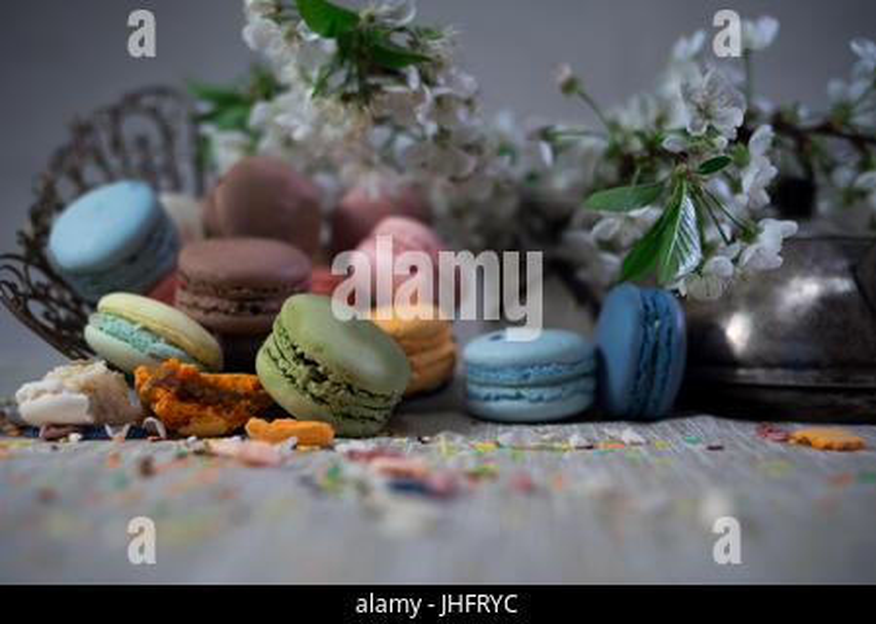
the blue macaron at (x=114, y=240) - width ... 0.05m.
point-to-point distance the orange macaron at (x=420, y=342)–the brown macaron at (x=238, y=281) ... 0.06m.
the pink macaron at (x=391, y=250) span across ... 0.04m.
the macaron at (x=332, y=367) physical width ... 0.04m.
